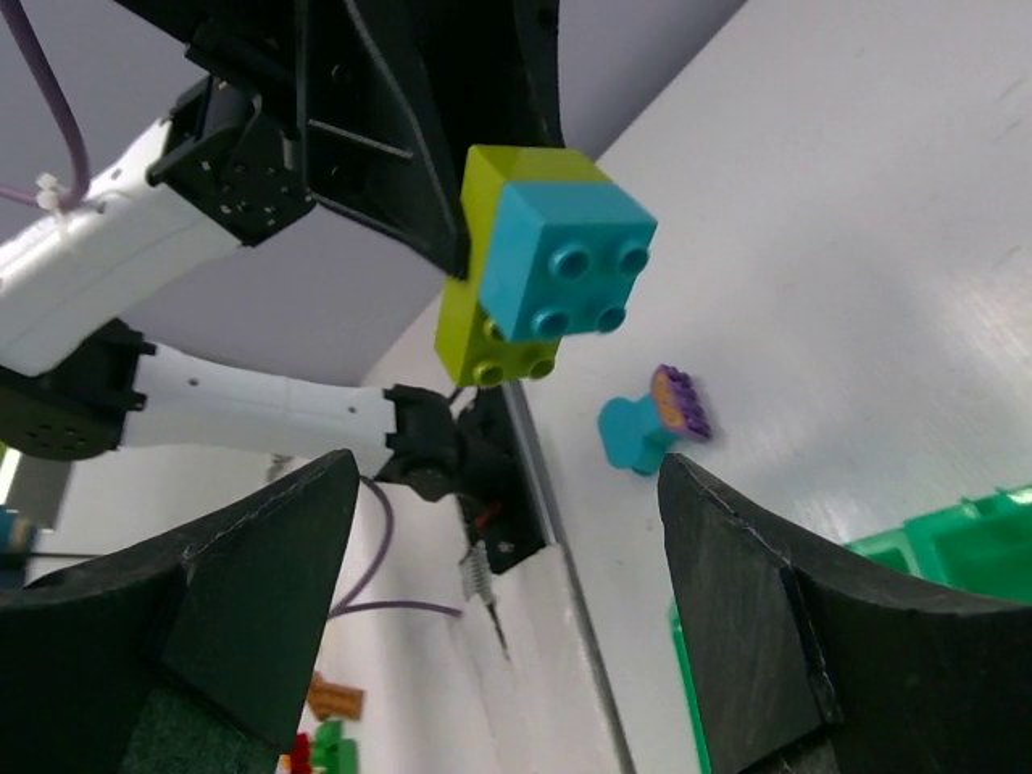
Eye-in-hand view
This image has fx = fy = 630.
How distant is the yellow-green lego near (478, 358) from the blue lego near (568, 253)? Answer in a sentence.
Answer: The actual distance between the blue lego near (568, 253) and the yellow-green lego near (478, 358) is close to 2.1 inches.
I'm about to grab the blue lego near (568, 253). How wide is it? Answer in a sentence.
Answer: For the blue lego near (568, 253), the width is 1.3 inches.
nearer the camera? the yellow-green lego near (478, 358) or the blue lego near (568, 253)
Answer in a sentence.
Answer: Checking the yellow-green lego near (478, 358) against the blue lego near (568, 253), the one with less depth is the blue lego.
